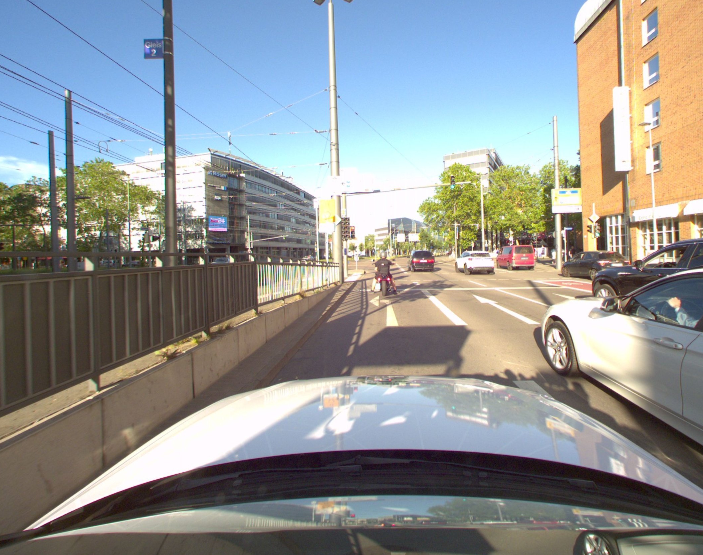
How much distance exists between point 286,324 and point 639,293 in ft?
17.6

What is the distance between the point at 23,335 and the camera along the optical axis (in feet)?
6.56

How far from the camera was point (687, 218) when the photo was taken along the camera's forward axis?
54.7ft

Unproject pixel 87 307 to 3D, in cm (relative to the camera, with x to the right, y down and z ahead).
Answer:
(-182, 20, 245)

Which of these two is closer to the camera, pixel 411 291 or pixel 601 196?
pixel 411 291

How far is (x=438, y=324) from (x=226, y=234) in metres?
76.4

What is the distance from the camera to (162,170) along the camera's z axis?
11.1 ft

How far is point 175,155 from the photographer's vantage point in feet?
11.6

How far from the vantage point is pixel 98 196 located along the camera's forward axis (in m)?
64.3

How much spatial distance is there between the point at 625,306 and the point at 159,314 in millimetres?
4222

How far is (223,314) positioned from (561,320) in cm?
428

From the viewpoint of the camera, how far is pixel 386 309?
28.3ft

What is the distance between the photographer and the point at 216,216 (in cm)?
7420

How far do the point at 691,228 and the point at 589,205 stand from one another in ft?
30.8

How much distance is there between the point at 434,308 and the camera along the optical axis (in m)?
8.57

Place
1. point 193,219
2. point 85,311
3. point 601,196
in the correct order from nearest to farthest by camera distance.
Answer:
1. point 85,311
2. point 601,196
3. point 193,219

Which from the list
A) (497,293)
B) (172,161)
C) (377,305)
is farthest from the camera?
(497,293)

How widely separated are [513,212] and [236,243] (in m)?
62.3

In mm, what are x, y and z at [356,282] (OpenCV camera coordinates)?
(331, 211, 16713)

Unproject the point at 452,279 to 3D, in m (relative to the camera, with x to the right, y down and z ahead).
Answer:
(5.56, 0.10, 17.28)

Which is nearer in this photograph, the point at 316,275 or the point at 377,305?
the point at 377,305

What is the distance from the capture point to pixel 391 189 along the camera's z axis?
66.6 feet

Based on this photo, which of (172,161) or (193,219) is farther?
(193,219)
